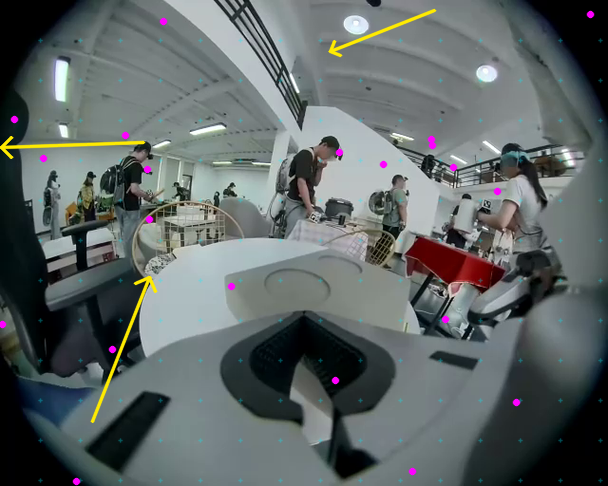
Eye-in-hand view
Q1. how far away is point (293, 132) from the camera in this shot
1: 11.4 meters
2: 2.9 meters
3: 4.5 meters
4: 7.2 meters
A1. 2: 2.9 meters

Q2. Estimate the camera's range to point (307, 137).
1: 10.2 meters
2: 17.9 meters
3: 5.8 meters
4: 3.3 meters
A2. 4: 3.3 meters

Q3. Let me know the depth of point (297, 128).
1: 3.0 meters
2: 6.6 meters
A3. 1: 3.0 meters

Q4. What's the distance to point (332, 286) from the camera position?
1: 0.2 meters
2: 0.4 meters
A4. 1: 0.2 meters

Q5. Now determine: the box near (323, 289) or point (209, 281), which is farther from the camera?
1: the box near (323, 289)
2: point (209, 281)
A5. 2: point (209, 281)

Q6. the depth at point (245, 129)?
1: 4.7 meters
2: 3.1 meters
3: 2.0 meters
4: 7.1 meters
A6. 2: 3.1 meters

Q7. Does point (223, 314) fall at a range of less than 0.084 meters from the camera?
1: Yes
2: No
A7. 2: No

